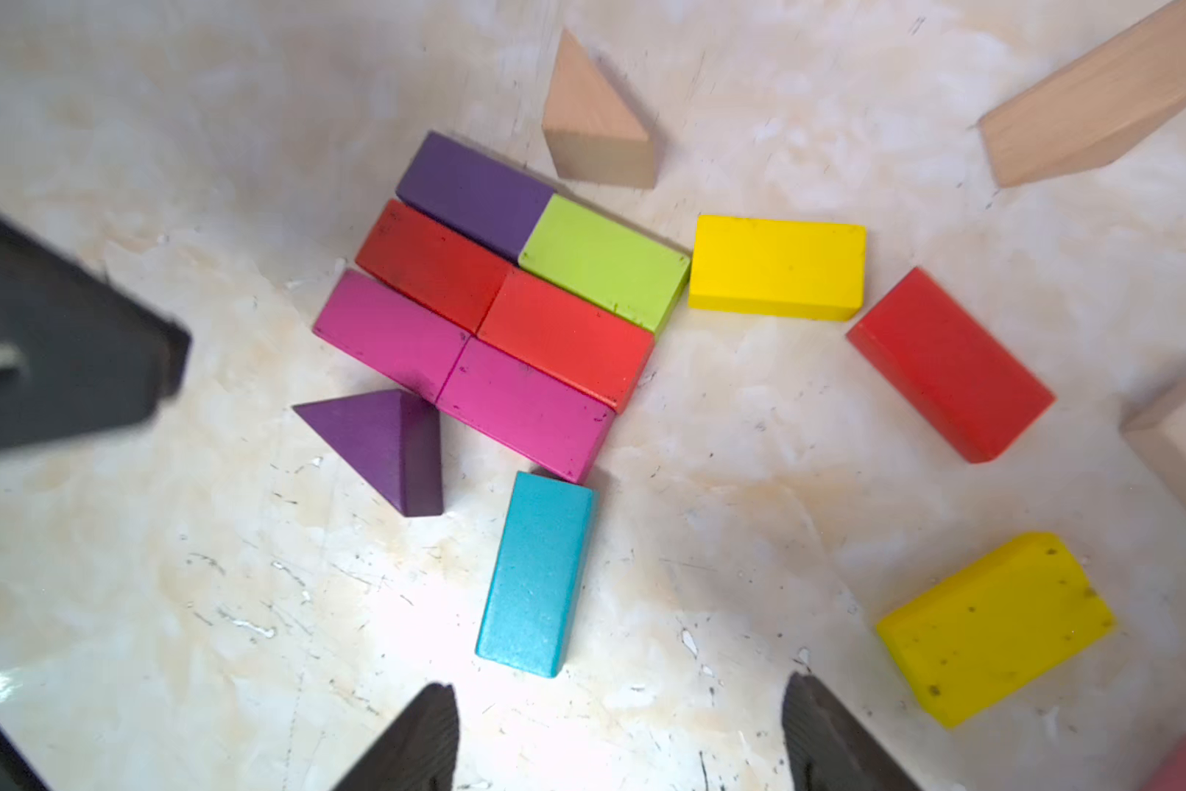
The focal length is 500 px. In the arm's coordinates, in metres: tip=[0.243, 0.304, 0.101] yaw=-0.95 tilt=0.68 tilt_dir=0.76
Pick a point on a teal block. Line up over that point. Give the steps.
Teal block: at (537, 573)
Going straight down, the gripper lands at: (646, 628)
Error right in the image ≈ -0.037 m
Error up in the image ≈ 0.018 m
Image right, in the arm's axes = (cos(yaw), sin(yaw)) = (cos(-0.95), sin(-0.95)) = (0.582, -0.813)
Image up, in the arm's axes = (-sin(yaw), cos(yaw)) = (0.813, 0.582)
Move = error right * image right + error up * image up = -0.037 * (0.582, -0.813) + 0.018 * (0.813, 0.582) = (-0.007, 0.041) m
Goal = tip + move = (0.243, 0.304) + (-0.007, 0.041) = (0.236, 0.345) m
Distance to move = sqrt((-0.007)^2 + 0.041^2) = 0.042 m
Already lined up (within 0.02 m)? 0.042 >= 0.02, so no
